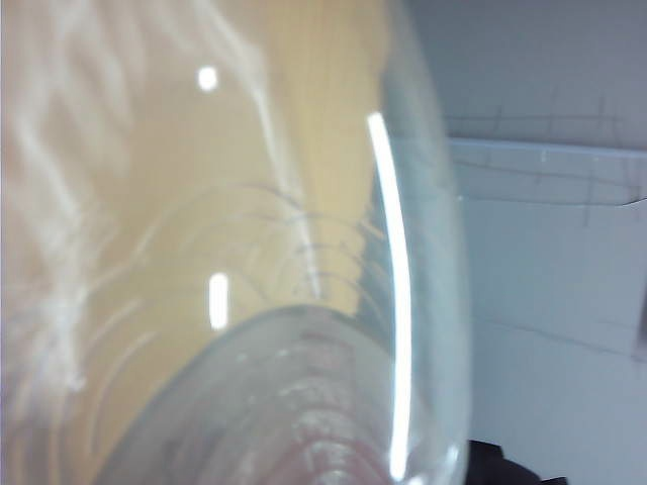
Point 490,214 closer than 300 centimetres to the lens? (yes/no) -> yes
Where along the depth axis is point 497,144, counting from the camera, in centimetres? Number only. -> 157
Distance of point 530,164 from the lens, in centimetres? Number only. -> 154
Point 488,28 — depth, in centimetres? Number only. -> 157
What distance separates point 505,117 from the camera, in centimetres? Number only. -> 156
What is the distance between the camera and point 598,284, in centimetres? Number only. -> 148
